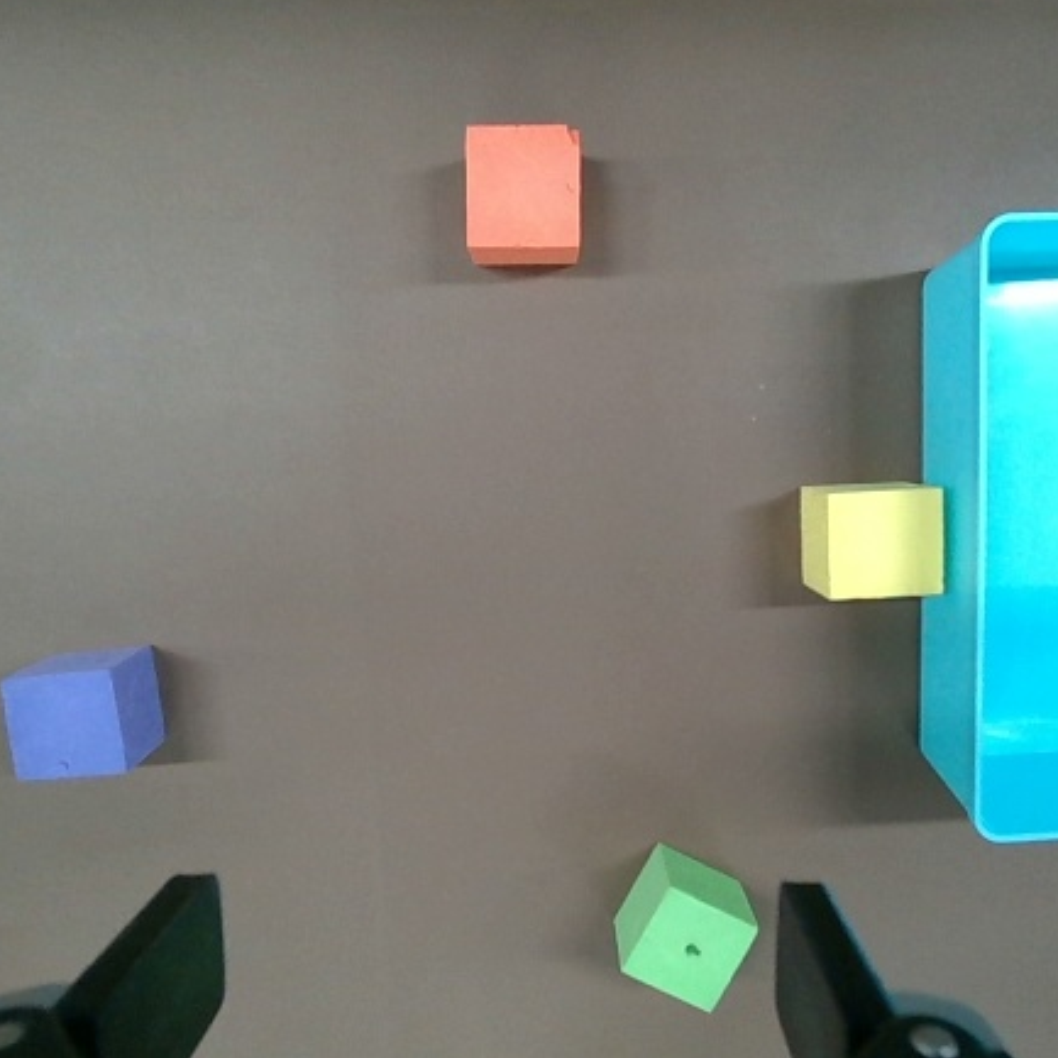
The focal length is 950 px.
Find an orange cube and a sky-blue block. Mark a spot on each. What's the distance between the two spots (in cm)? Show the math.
Orange cube: pixel (524, 169), depth ≈ 48.8 cm
Sky-blue block: pixel (84, 712), depth ≈ 52.4 cm
Offset across the image ≈ 37.8 cm
Depth offset = 52.4 - 48.8 = 3.6 cm
Total distance = √(offset across the image² + depth offset²) = √(37.8² + 3.6²) = 38.0 cm
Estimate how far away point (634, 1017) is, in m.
0.616
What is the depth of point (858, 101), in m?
0.543
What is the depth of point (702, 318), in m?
0.558
